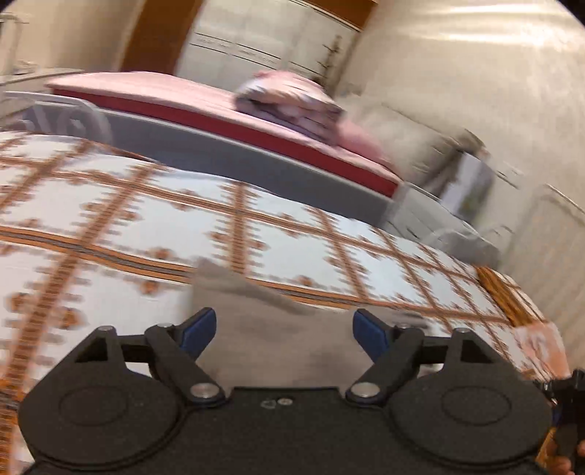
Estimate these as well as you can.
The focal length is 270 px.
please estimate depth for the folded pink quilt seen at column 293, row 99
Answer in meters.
1.146
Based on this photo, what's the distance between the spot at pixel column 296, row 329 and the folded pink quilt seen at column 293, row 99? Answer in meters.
1.171
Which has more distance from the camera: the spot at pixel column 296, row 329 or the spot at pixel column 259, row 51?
spot at pixel column 259, row 51
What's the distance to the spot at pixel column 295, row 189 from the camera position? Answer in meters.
1.178
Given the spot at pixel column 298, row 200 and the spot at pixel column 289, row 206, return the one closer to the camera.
spot at pixel column 289, row 206
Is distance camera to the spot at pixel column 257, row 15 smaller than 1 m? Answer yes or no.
no
